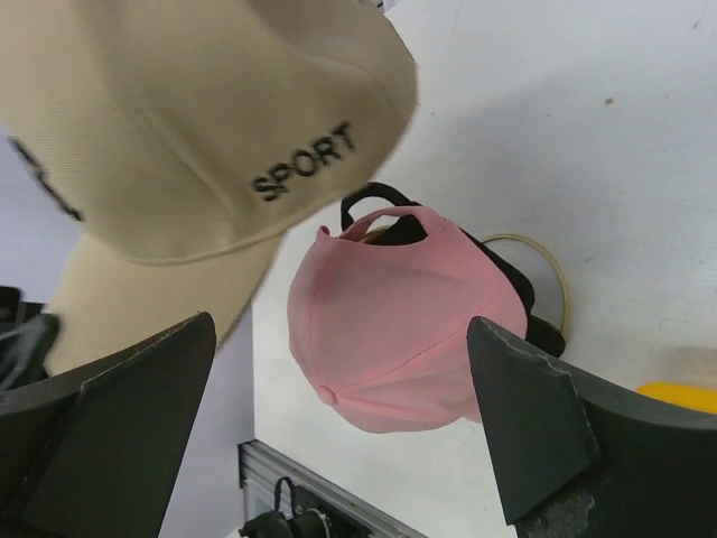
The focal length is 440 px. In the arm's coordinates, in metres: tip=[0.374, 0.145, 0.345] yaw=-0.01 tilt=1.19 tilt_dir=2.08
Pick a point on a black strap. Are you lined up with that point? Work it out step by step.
Black strap: pixel (379, 193)
Where the gripper would land if it went straight down: (666, 310)
Offset right in the picture ≈ -0.115 m
Offset up in the picture ≈ 0.084 m
Picture right, in the arm's axes = (cos(yaw), sin(yaw)) = (cos(-0.01), sin(-0.01)) = (1.000, -0.010)
Picture up, in the arm's axes = (-sin(yaw), cos(yaw)) = (0.010, 1.000)
Move = offset right × picture right + offset up × picture up = -0.115 × (1.000, -0.010) + 0.084 × (0.010, 1.000) = (-0.114, 0.085) m
Goal = tip + move = (0.374, 0.145) + (-0.114, 0.085) = (0.260, 0.230) m
Length of the move = √((-0.114)² + 0.085²) = 0.142 m
Lined up (within 0.02 m)? 0.142 ≥ 0.02, so no
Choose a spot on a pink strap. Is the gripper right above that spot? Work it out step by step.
Pink strap: pixel (429, 219)
Where the gripper would land if it went straight down: (666, 310)
Offset right in the picture ≈ -0.078 m
Offset up in the picture ≈ 0.061 m
Picture right, in the arm's axes = (cos(yaw), sin(yaw)) = (cos(-0.01), sin(-0.01)) = (1.000, -0.010)
Picture up, in the arm's axes = (-sin(yaw), cos(yaw)) = (0.010, 1.000)
Move = offset right × picture right + offset up × picture up = -0.078 × (1.000, -0.010) + 0.061 × (0.010, 1.000) = (-0.077, 0.062) m
Goal = tip + move = (0.374, 0.145) + (-0.077, 0.062) = (0.297, 0.207) m
Length of the move = √((-0.077)² + 0.062²) = 0.099 m
Lined up (within 0.02 m)? 0.099 ≥ 0.02, so no
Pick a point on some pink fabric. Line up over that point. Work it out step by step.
Pink fabric: pixel (379, 314)
Where the gripper would land if it went straight down: (666, 310)
Offset right in the picture ≈ -0.090 m
Offset up in the picture ≈ -0.002 m
Picture right, in the arm's axes = (cos(yaw), sin(yaw)) = (cos(-0.01), sin(-0.01)) = (1.000, -0.010)
Picture up, in the arm's axes = (-sin(yaw), cos(yaw)) = (0.010, 1.000)
Move = offset right × picture right + offset up × picture up = -0.090 × (1.000, -0.010) + (-0.002) × (0.010, 1.000) = (-0.090, -0.001) m
Goal = tip + move = (0.374, 0.145) + (-0.090, -0.001) = (0.284, 0.144) m
Length of the move = √((-0.090)² + (-0.001)²) = 0.090 m
Lined up already (within 0.02 m)? 0.090 ≥ 0.02, so no
